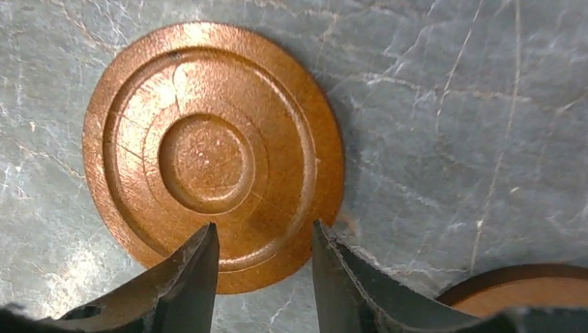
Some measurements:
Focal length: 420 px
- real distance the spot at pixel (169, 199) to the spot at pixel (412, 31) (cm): 11.3
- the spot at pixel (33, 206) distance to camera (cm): 19.6
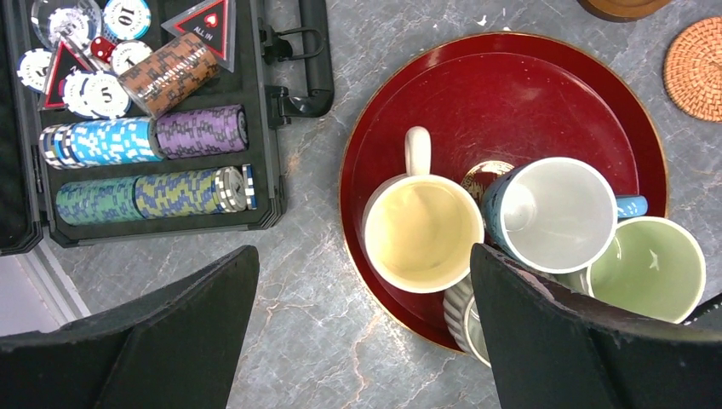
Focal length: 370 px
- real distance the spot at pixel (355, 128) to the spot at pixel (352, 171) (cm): 4.3
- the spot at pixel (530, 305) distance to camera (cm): 9.4
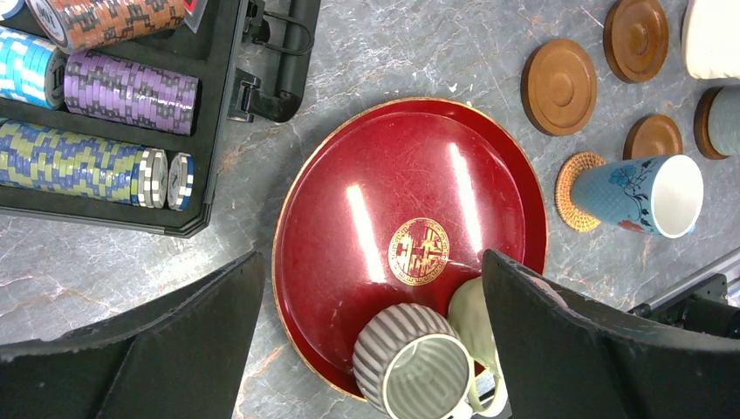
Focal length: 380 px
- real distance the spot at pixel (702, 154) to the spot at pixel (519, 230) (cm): 36.6
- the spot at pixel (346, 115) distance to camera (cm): 35.0
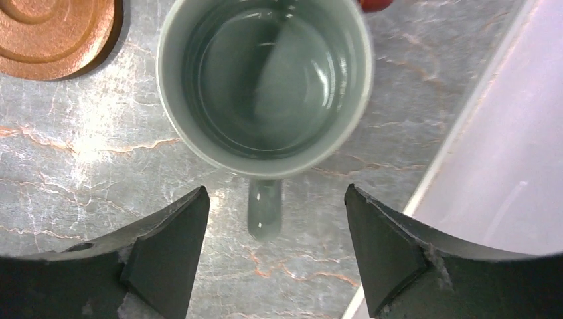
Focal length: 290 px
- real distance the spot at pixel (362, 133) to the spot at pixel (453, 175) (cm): 8.8
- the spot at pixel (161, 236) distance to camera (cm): 8.8
